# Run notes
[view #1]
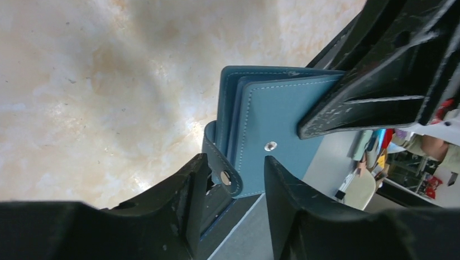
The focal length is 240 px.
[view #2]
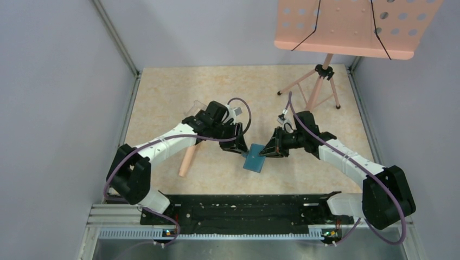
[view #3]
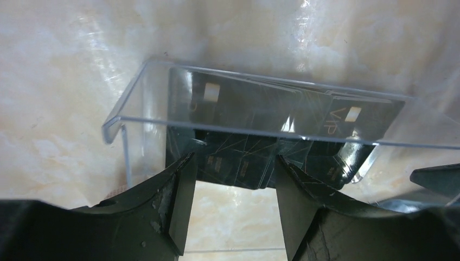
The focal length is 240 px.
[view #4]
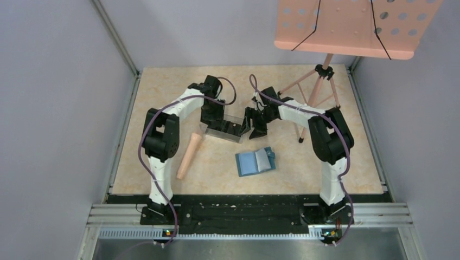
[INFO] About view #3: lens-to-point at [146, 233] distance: 6.9 centimetres.
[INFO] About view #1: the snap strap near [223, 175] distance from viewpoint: 16.4 centimetres.
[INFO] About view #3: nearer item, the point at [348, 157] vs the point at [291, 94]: The point at [291, 94].
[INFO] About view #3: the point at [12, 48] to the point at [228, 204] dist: 18.5 centimetres.
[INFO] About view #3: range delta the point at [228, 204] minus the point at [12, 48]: 9.8 centimetres.
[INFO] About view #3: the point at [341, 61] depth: 14.8 centimetres.
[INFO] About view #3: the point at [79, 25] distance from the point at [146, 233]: 11.2 centimetres.
